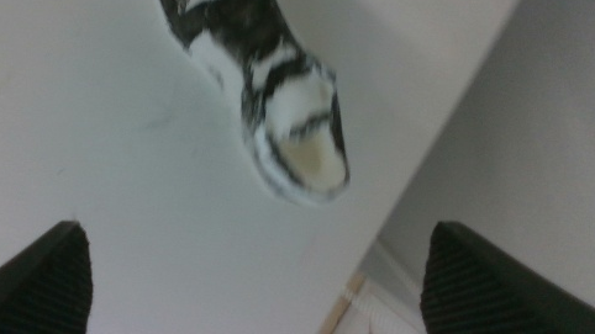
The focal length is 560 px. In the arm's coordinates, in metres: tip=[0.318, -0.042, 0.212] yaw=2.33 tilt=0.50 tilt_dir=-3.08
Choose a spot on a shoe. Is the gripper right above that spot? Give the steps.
Shoe: pixel (249, 51)
Spot straight below the gripper: (125, 185)
Gap right in the picture ≈ 0.044 m
Gap up in the picture ≈ 0.064 m
Picture right, in the arm's axes = (cos(yaw), sin(yaw)) = (cos(2.33), sin(2.33)) = (-0.688, 0.725)
Picture up, in the arm's axes = (-sin(yaw), cos(yaw)) = (-0.725, -0.688)
Move = gap right × picture right + gap up × picture up = 0.044 × (-0.688, 0.725) + 0.064 × (-0.725, -0.688) = (-0.077, -0.012) m
Target = tip + move = (0.318, -0.042) + (-0.077, -0.012) = (0.241, -0.054) m
Distance to move = √((-0.077)² + (-0.012)²) = 0.078 m
Lined up (within 0.02 m)? 0.078 ≥ 0.02, so no
